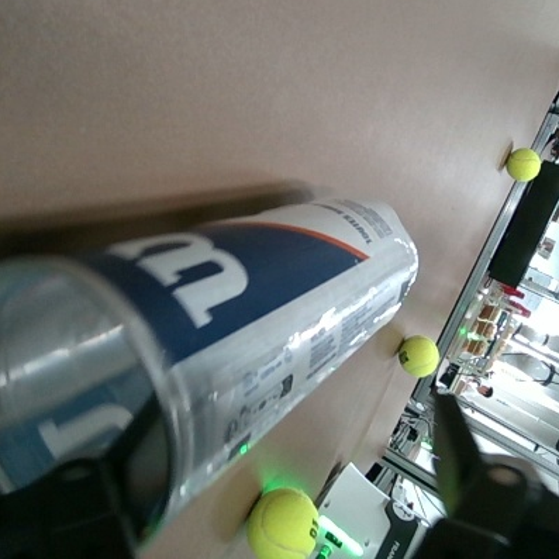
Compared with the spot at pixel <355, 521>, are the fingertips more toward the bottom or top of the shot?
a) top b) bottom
a
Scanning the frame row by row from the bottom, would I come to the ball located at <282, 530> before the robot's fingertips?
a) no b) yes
b
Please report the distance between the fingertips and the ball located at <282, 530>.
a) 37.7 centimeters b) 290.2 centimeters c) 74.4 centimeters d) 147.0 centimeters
a
